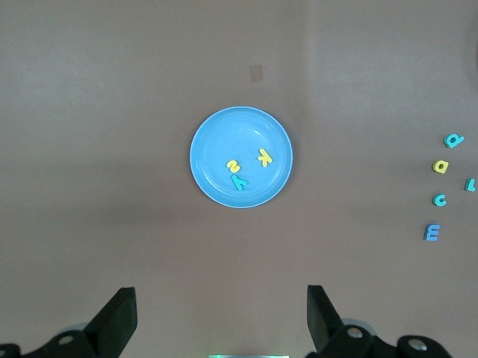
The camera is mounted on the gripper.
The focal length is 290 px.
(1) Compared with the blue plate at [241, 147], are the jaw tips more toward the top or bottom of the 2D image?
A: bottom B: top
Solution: A: bottom
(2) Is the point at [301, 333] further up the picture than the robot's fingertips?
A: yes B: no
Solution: B: no
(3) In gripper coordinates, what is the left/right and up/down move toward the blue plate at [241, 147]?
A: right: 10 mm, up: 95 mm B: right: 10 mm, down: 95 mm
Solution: A: right: 10 mm, up: 95 mm
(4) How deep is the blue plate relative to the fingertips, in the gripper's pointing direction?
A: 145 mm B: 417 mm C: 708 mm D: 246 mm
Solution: B: 417 mm
